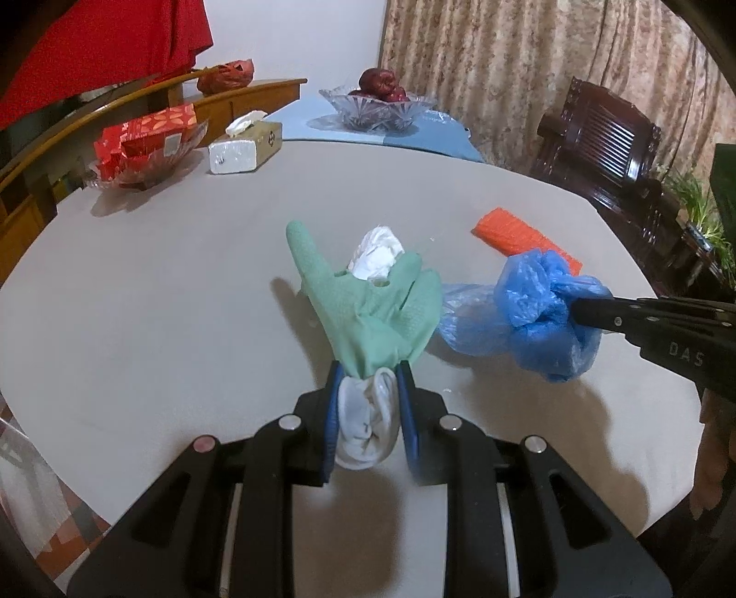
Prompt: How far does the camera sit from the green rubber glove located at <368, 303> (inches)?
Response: Around 6.0 inches.

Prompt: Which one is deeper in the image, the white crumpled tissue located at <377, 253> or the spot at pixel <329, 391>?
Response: The white crumpled tissue located at <377, 253> is the farther one.

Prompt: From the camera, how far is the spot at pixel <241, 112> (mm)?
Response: The depth is 922 millimeters.

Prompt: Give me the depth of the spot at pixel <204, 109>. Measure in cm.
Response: Approximately 77.7 centimeters.

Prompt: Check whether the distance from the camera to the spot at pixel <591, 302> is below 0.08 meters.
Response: No.

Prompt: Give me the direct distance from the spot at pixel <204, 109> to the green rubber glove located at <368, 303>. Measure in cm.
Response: That's roughly 117.9 centimeters.

